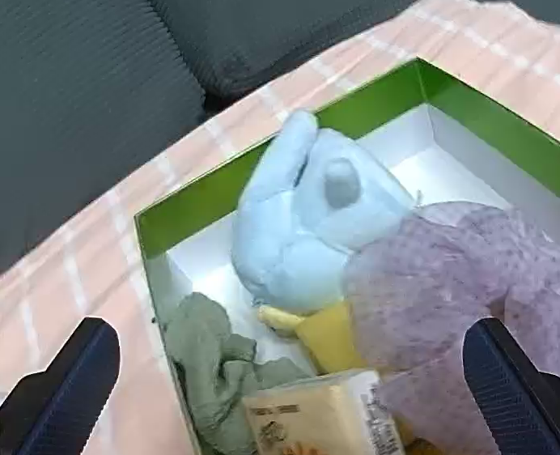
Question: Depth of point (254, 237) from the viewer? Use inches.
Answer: 9.7 in

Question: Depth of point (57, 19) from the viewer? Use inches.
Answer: 15.0 in

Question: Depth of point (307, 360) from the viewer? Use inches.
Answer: 10.1 in

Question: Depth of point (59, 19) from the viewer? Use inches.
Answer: 15.1 in

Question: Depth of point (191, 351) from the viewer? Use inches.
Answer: 7.6 in

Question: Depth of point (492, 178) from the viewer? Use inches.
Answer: 11.0 in

